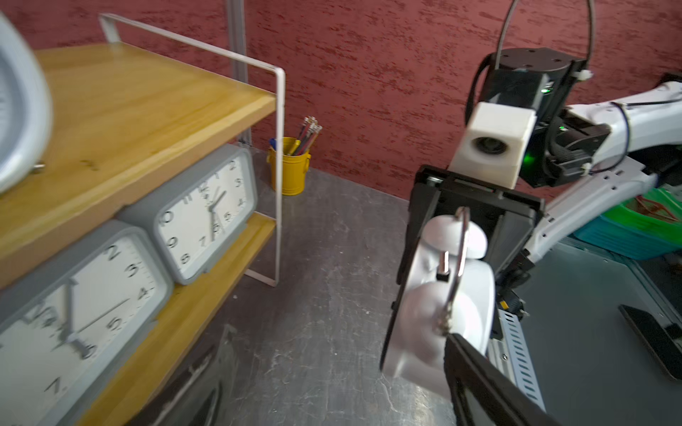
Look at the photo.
Determine how far the end effector tips are from the white clock at x=76, y=312.
20.4 cm
